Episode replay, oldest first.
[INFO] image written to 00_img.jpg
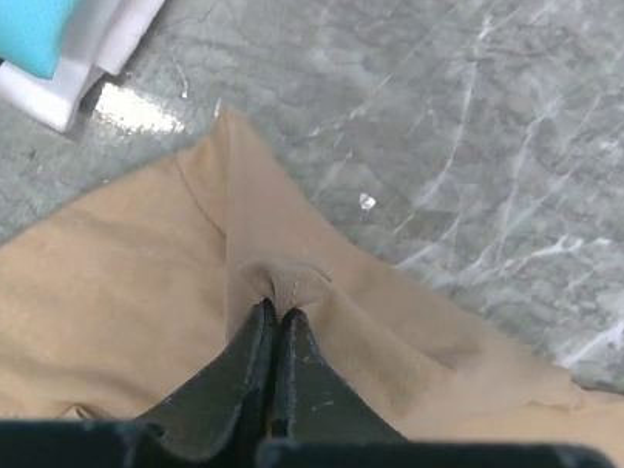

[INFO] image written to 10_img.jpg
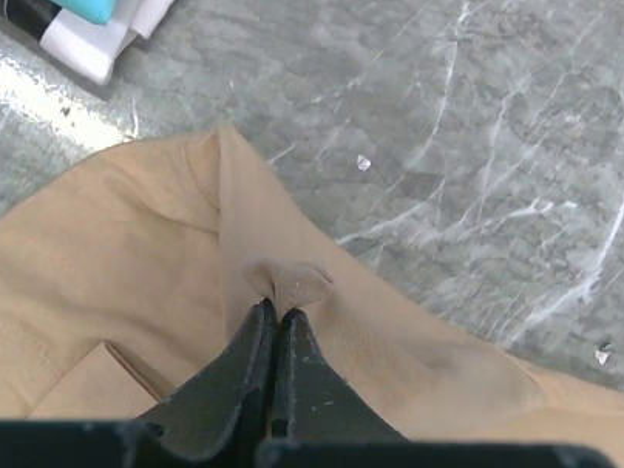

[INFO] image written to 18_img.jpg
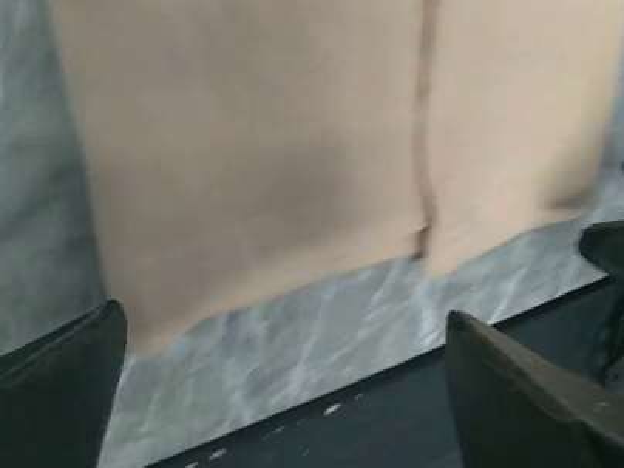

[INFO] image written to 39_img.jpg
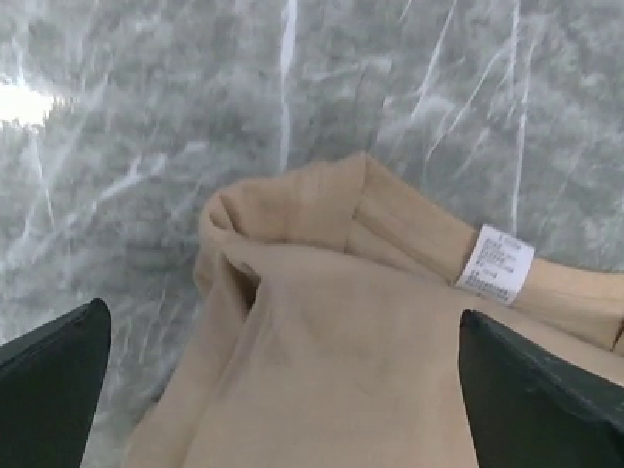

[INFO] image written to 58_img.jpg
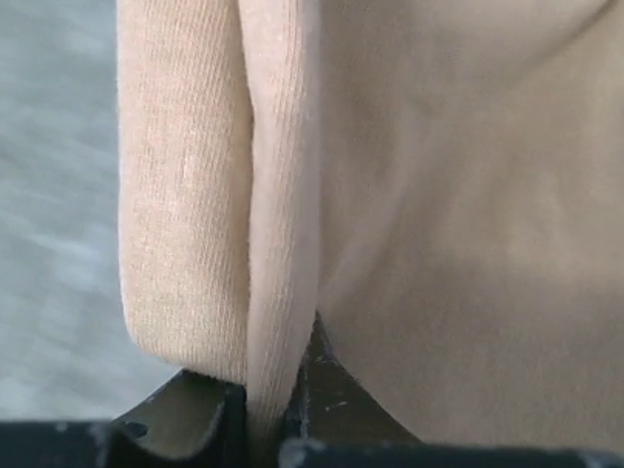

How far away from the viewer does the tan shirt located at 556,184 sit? 14.7 cm
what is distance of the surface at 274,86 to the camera 8.5 cm
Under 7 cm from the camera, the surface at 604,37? no
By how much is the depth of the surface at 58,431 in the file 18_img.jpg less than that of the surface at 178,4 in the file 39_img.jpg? 10.1 cm
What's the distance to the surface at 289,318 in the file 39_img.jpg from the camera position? 20.0 cm
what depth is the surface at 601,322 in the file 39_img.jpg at 29.6 cm
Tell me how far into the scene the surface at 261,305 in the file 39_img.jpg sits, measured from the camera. 19.8 cm
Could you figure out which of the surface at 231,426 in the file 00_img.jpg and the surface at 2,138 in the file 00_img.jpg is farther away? the surface at 2,138 in the file 00_img.jpg
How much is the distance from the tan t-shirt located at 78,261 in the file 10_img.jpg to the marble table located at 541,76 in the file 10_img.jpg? 23.7 cm
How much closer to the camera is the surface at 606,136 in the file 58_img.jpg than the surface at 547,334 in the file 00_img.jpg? 13.8 cm
